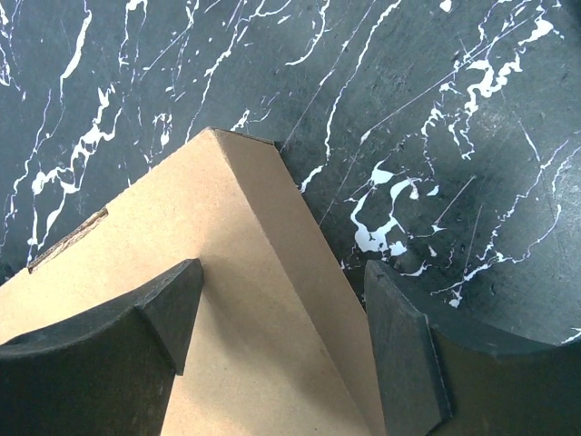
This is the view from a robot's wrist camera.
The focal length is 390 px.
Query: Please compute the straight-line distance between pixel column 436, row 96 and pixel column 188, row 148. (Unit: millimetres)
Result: ~104 mm
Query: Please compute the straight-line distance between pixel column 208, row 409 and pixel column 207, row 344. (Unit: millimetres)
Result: ~29 mm
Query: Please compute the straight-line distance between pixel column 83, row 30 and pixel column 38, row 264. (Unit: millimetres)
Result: ~156 mm
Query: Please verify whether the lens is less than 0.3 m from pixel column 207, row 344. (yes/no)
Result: yes
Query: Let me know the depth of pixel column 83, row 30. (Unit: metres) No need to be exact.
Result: Estimated at 0.26 m.
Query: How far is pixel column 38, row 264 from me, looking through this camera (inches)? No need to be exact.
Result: Its depth is about 8 in.
